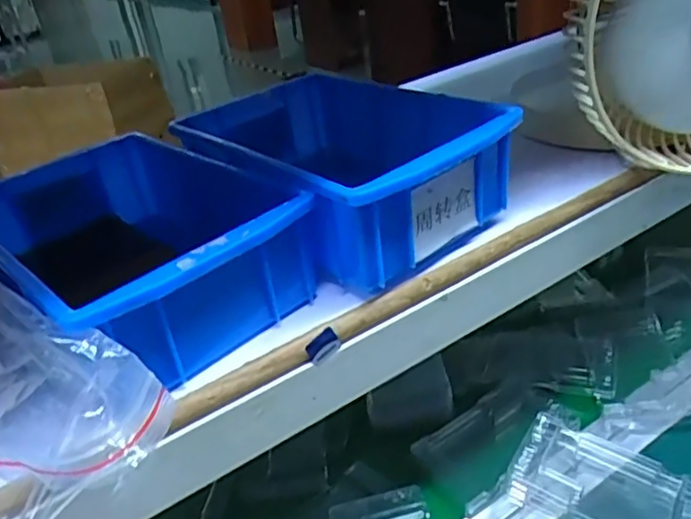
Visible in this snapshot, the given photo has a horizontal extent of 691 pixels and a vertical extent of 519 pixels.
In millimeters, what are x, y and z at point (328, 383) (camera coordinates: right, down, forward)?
(-9, 66, 336)

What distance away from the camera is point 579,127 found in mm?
425

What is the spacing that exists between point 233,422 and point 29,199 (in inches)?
8.17

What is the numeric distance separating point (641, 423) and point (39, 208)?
0.484m

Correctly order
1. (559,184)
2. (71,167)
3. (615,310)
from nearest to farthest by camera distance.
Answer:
1. (71,167)
2. (559,184)
3. (615,310)

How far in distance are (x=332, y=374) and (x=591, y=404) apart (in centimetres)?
29.9

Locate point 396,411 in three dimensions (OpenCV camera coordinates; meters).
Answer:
(0.046, 0.136, 0.562)

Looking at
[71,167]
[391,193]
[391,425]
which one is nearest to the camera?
[391,193]

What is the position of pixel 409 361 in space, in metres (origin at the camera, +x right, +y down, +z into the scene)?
(0.037, 0.059, 0.365)

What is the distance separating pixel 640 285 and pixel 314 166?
0.373 meters

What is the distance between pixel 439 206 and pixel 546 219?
3.42 inches

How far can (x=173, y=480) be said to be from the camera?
30.6cm

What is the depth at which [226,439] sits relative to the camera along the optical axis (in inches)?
12.36

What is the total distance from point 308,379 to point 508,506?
23.7 centimetres

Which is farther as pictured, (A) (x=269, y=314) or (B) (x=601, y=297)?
(B) (x=601, y=297)

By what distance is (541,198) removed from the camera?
53.6cm

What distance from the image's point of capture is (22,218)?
0.399 m

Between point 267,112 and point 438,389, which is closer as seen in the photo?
point 267,112

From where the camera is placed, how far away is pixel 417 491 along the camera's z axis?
1.596 ft

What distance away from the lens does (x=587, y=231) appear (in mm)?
415

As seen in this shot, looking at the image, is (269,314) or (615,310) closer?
(269,314)

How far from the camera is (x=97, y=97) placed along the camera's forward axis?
2.206m

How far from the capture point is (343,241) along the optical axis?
1.064 ft
